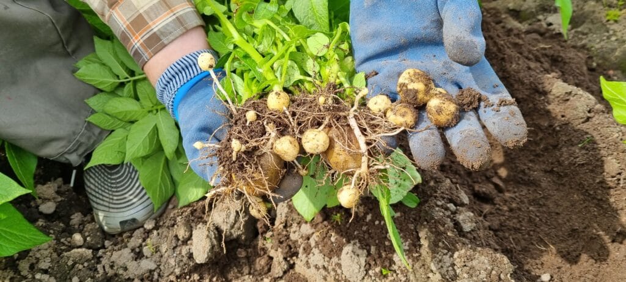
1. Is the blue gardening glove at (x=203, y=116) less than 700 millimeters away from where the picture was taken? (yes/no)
yes
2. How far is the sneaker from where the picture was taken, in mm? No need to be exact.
691
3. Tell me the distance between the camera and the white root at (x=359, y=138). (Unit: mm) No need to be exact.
521
